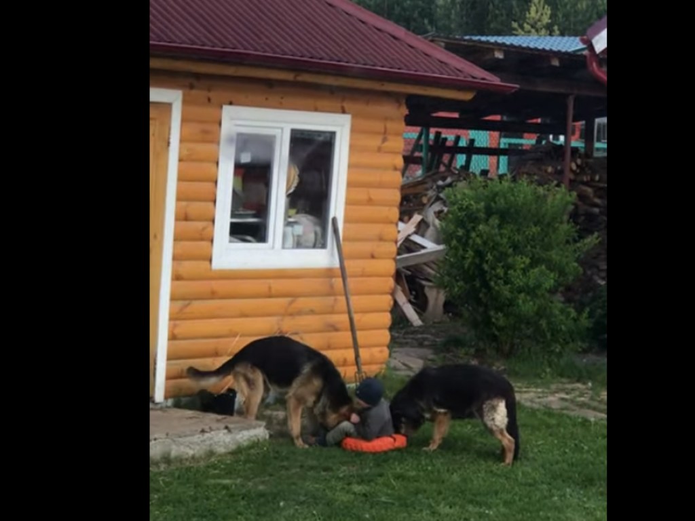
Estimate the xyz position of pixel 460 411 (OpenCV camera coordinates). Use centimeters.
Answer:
(76, 102, 680)

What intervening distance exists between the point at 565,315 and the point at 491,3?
28162 millimetres

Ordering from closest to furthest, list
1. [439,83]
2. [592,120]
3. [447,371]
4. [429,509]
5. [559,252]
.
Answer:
[429,509], [447,371], [439,83], [559,252], [592,120]

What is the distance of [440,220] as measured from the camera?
1465 cm

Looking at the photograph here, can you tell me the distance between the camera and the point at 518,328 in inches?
419

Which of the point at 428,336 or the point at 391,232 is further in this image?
the point at 428,336

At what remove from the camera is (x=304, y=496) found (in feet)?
19.4

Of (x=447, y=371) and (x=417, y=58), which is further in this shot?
(x=417, y=58)

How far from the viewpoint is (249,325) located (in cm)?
849

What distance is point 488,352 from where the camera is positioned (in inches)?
435

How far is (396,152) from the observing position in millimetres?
9195

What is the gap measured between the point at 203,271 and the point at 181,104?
135 centimetres

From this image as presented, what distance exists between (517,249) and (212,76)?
414cm

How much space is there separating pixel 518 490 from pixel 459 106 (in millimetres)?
11028

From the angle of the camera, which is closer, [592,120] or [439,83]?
[439,83]

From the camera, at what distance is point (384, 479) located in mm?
6301

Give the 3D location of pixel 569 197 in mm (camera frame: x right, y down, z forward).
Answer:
(2425, -685, 11039)

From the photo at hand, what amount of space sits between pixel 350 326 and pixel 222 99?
91.0 inches

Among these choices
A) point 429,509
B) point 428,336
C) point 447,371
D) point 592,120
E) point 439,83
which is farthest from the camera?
point 592,120

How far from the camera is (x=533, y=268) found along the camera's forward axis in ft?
34.9

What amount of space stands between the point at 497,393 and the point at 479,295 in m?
4.15

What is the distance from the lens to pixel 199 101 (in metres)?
7.97

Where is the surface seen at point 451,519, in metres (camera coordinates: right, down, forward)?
(0.57, 1.42, 5.54)
